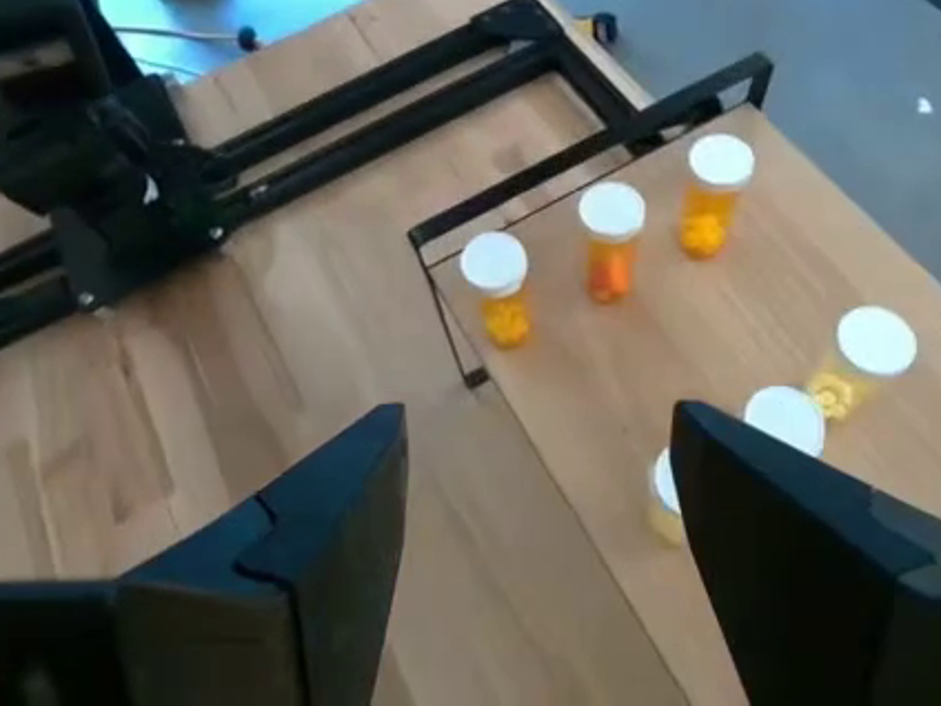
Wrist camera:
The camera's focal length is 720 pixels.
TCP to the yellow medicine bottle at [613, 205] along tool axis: 19.5cm
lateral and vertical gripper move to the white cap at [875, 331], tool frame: Right: 12.8cm, then down: 4.2cm
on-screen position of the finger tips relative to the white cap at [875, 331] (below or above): Below
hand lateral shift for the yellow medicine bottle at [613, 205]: Right: 4.3cm
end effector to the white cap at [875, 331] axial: 13.9cm
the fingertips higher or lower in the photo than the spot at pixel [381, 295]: Lower
